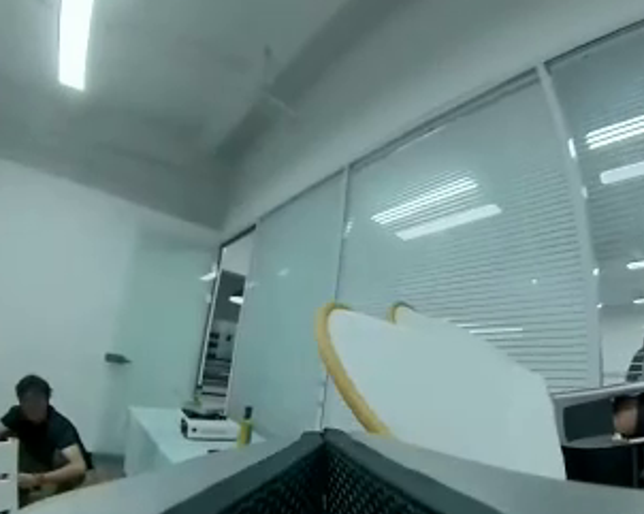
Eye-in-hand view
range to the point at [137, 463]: 1.28 metres.
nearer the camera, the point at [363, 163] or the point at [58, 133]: The point at [363, 163].
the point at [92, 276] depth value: 2.43 metres.
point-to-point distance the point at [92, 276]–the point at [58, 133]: 1.43 metres.
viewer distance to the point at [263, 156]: 2.91 metres.
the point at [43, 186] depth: 2.28 metres.
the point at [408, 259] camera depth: 1.27 metres.
